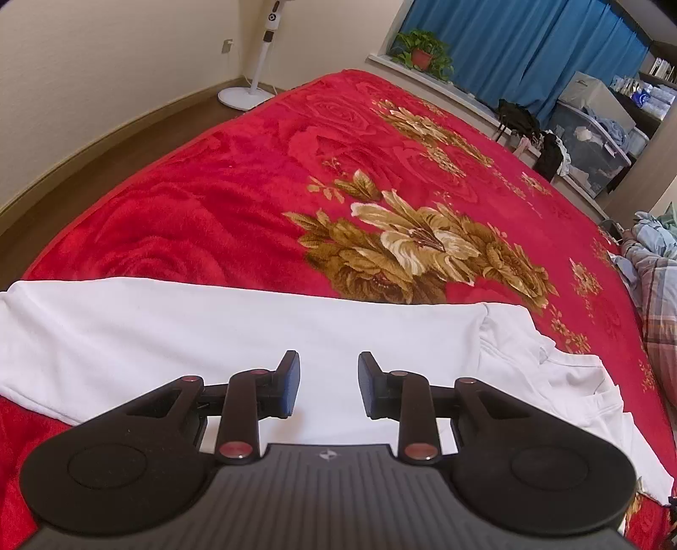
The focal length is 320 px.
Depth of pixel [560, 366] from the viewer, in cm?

about 34.0 cm

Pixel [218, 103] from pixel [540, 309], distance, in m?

about 1.831 m

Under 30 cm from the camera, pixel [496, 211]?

no

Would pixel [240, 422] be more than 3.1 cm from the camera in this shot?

yes

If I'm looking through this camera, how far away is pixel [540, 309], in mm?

about 446 mm

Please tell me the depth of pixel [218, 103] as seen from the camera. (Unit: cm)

about 152.9 cm

